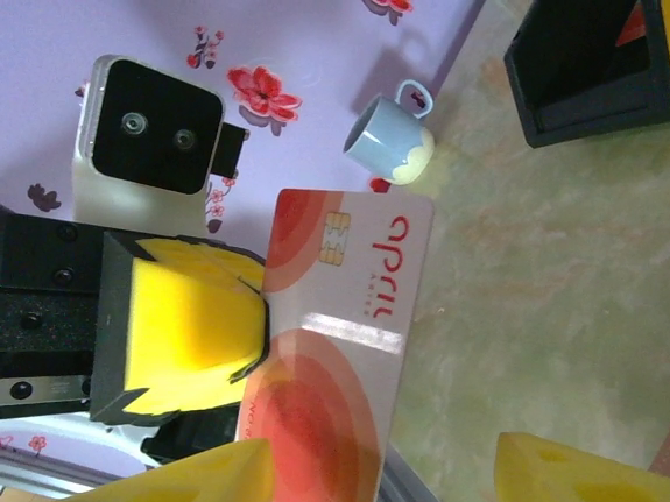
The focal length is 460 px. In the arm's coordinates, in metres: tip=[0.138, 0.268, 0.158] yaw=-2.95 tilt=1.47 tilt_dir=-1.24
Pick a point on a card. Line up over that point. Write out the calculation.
Card: at (345, 259)
Going straight down, the gripper lands at: (384, 458)
Error right in the picture ≈ 0.022 m (measured parallel to the ground, though from here the point appears left of the landing spot)
Error up in the picture ≈ 0.024 m
Picture right, in the arm's axes = (cos(yaw), sin(yaw)) = (cos(-2.95), sin(-2.95)) = (-0.982, -0.190)
Picture up, in the arm's axes = (-sin(yaw), cos(yaw)) = (0.190, -0.982)
Move = error right * picture right + error up * picture up = 0.022 * (-0.982, -0.190) + 0.024 * (0.190, -0.982) = (-0.017, -0.028) m
Goal = tip + move = (0.138, 0.268) + (-0.017, -0.028) = (0.121, 0.240) m
Distance to move = sqrt((-0.017)^2 + (-0.028)^2) = 0.033 m
Lined up already (within 0.02 m)? 0.033 >= 0.02, so no
